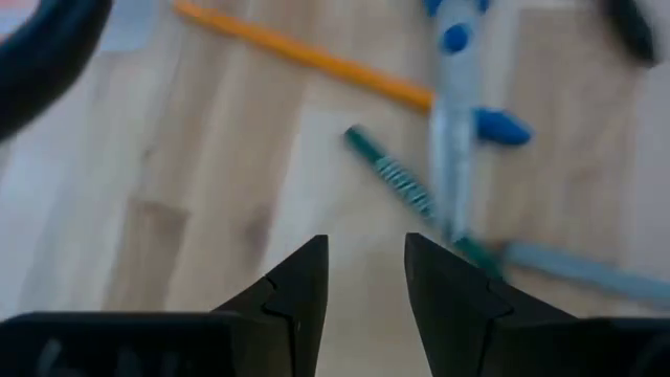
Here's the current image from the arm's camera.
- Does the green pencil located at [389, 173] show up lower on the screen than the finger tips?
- No.
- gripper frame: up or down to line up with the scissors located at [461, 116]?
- Move the gripper up.
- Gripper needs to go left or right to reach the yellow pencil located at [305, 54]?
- The yellow pencil located at [305, 54]? left.
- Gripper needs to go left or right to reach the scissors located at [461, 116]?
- The scissors located at [461, 116]? right.
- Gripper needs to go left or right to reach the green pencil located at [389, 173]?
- The green pencil located at [389, 173]? right.
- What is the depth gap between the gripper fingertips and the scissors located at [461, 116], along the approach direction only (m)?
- Looks like 0.036 m.
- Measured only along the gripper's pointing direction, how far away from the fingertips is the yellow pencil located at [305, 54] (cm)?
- The yellow pencil located at [305, 54]: 7.5 cm.
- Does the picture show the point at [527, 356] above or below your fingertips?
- In the picture, the point at [527, 356] is below the fingertips.
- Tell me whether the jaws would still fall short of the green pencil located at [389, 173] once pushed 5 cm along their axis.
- No
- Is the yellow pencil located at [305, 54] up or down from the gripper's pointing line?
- You'd move up.
